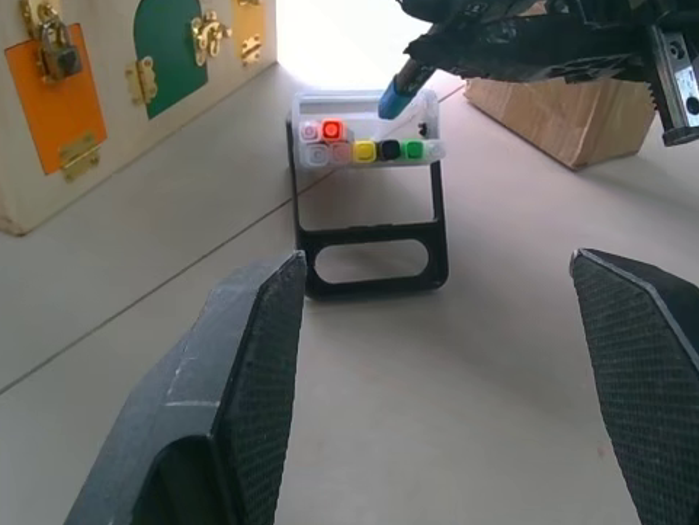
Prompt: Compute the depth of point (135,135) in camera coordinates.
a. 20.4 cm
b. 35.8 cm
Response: b

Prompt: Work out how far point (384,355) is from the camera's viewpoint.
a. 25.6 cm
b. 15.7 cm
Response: a

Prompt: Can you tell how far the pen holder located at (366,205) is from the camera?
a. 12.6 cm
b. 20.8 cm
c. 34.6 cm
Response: c

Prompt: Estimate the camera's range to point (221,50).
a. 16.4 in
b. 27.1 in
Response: a

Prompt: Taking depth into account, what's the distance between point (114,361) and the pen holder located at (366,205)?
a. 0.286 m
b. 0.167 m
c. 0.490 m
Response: b

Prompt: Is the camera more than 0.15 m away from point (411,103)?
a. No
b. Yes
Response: b

